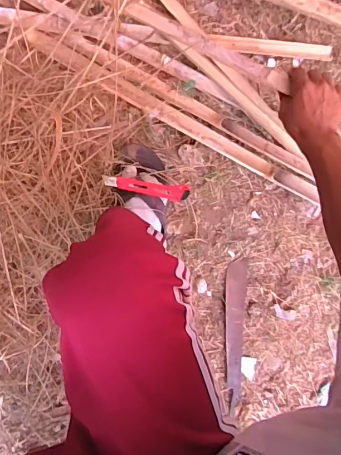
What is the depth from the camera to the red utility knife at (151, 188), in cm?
74.0
